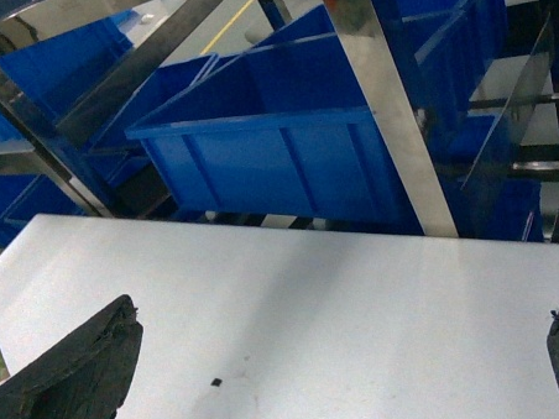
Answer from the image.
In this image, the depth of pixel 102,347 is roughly 8.6 cm.
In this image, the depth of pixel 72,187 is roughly 92.0 cm.
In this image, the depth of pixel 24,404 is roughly 7.0 cm.
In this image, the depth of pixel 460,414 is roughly 38.5 cm.
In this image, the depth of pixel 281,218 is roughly 77.1 cm.
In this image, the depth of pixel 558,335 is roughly 9.7 cm.
